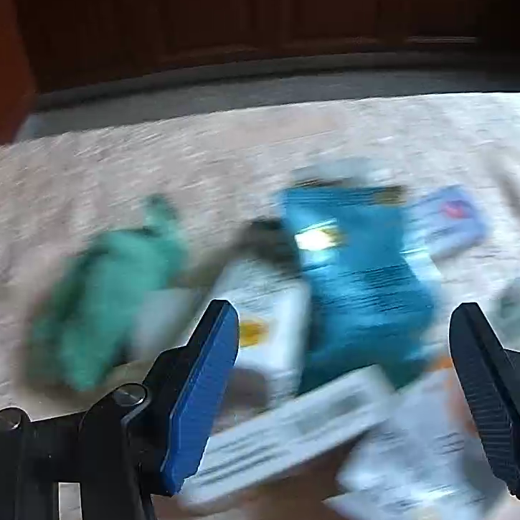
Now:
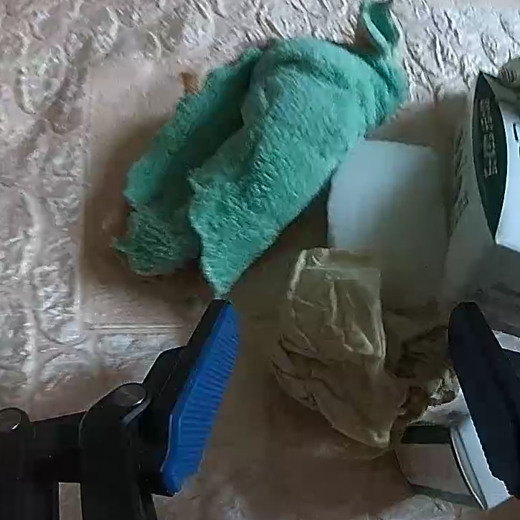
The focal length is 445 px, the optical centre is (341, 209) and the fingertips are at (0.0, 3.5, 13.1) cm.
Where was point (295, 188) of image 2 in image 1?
[110, 329]
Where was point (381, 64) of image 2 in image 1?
[157, 240]
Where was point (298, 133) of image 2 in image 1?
[105, 296]
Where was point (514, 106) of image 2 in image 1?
[260, 244]
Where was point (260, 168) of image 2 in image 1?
[89, 320]
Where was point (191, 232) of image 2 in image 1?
[64, 359]
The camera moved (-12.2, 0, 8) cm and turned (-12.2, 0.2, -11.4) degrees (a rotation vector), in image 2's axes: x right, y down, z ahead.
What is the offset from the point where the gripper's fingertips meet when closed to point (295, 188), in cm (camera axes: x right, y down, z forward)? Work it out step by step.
Same point in image 1: (110, 329)
Lens distortion: too large to triangulate
Depth by eye ≈ 14.5 cm
Right of the camera = (x - centre x) · depth / focal length = (295 - 341) · 14.5 / 445 = -1.5 cm
Down from the camera = (y - centre y) · depth / focal length = (188 - 209) · 14.5 / 445 = -0.7 cm
Offset = (right, down, depth) - fingertips = (-1.5, -0.7, 14.5) - (0.0, 3.5, 13.1) = (-1.5, -4.2, 1.4) cm
Between the fingers? no
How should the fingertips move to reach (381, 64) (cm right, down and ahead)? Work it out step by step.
Same point in image 1: (157, 240)
Lens distortion: too large to triangulate
Depth by eye ≈ 16.6 cm
Right of the camera ≈ 1.5 cm
Down from the camera ≈ -5.6 cm
Offset = (right, down, depth) - fingertips = (1.5, -5.6, 16.6) - (0.0, 3.5, 13.1) = (1.5, -9.1, 3.5) cm
Between the fingers? no
